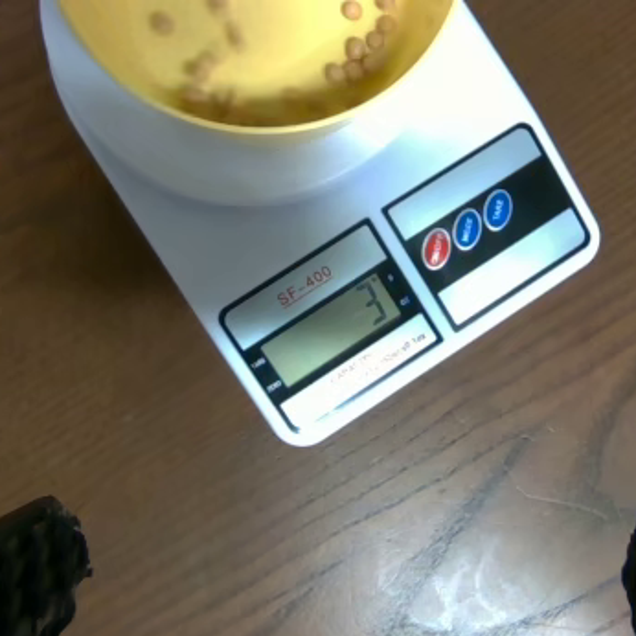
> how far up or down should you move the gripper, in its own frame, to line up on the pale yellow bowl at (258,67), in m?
up: 0.064 metres
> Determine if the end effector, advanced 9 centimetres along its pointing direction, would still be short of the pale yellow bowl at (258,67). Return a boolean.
true
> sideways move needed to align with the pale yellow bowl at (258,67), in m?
left: 0.033 metres
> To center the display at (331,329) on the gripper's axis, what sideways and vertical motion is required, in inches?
left: 0.4 inches, then down: 1.1 inches
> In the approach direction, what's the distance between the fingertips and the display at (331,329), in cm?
13.2 centimetres
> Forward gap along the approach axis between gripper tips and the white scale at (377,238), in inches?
5.8 inches
